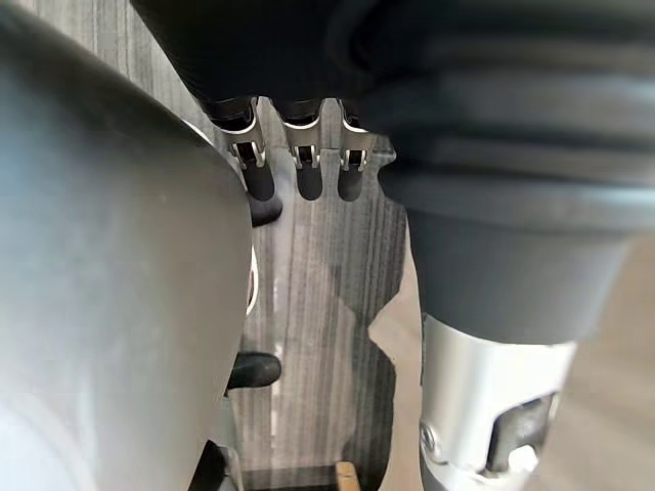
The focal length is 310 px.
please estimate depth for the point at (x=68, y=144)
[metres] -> It's 0.089 metres away.
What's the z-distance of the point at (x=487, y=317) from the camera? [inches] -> It's 2.5 inches away.
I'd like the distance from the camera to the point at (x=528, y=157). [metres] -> It's roughly 0.051 metres from the lens.
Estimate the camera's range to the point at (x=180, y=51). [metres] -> Approximately 0.078 metres.
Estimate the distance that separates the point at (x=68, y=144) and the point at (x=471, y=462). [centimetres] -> Straight line: 13.8 centimetres.
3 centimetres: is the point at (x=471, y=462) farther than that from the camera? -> Yes.
